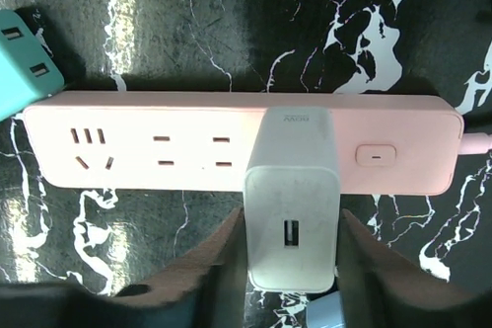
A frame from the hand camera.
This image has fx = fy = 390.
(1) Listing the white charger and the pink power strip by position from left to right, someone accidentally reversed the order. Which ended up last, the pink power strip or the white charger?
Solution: The pink power strip.
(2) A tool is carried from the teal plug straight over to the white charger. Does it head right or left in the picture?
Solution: Right.
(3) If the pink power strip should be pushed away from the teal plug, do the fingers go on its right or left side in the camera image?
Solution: Left.
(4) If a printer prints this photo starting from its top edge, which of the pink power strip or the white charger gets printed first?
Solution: The pink power strip.
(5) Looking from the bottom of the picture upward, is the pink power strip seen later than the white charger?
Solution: Yes.
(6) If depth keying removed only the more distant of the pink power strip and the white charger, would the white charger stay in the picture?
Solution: Yes.
